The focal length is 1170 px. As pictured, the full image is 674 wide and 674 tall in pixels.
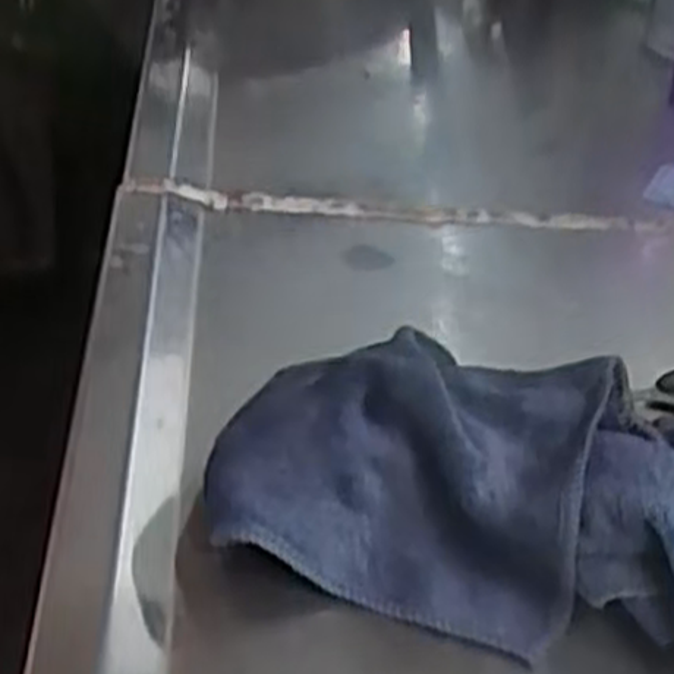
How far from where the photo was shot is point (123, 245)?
0.594m

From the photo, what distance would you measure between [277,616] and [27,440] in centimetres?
107.1

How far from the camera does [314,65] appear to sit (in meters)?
0.879

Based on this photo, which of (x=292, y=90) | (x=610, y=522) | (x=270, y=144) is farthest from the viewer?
(x=270, y=144)

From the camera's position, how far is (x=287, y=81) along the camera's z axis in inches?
35.67

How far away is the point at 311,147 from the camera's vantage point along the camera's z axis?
1020 millimetres

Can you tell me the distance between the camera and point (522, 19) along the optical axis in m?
0.905

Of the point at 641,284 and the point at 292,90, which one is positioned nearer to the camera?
the point at 641,284

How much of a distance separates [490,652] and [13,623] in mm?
818

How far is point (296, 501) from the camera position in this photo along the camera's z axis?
0.413 m

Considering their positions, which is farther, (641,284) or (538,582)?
(641,284)

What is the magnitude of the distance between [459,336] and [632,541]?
19.6 centimetres

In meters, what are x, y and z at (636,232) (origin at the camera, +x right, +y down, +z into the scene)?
(0.164, -0.058, 0.633)

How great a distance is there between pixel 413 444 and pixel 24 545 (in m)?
0.873

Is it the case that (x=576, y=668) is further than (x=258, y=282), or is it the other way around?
(x=258, y=282)

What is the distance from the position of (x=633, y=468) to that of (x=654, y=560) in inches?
1.34

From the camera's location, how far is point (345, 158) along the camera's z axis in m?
1.030

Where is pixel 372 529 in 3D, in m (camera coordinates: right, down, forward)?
(0.013, 0.071, 0.428)

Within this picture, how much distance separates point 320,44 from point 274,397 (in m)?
0.462

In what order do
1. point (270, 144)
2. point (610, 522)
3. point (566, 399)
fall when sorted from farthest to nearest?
1. point (270, 144)
2. point (566, 399)
3. point (610, 522)

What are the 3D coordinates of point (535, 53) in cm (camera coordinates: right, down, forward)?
(14.9, -21.2, 87.9)

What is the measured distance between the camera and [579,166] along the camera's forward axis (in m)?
0.805

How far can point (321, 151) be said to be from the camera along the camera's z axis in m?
1.026
